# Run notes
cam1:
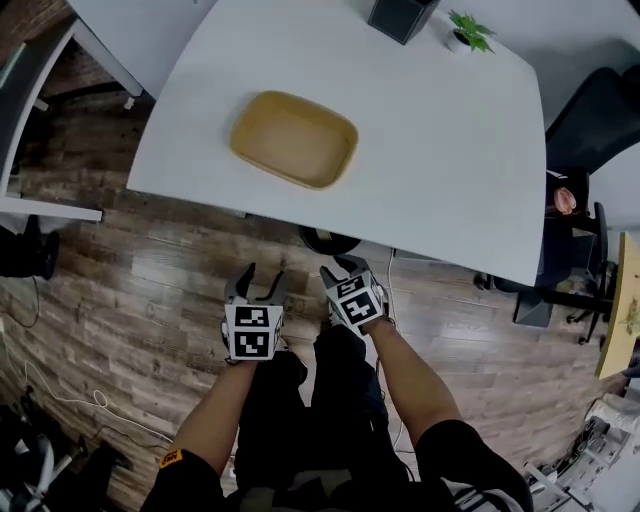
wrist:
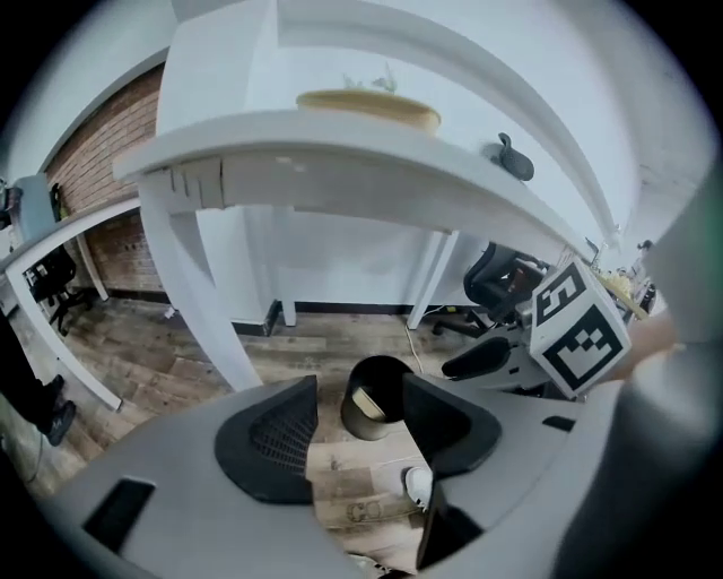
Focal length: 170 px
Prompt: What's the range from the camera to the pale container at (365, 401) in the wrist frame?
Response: 0.524 metres

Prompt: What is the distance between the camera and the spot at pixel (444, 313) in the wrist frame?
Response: 1.212 metres

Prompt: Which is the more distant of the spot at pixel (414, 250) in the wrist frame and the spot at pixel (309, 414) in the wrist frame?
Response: The spot at pixel (414, 250) in the wrist frame

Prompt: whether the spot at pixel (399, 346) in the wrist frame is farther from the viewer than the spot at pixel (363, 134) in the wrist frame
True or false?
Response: True

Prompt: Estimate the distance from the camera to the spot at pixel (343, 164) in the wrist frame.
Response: 0.119 metres

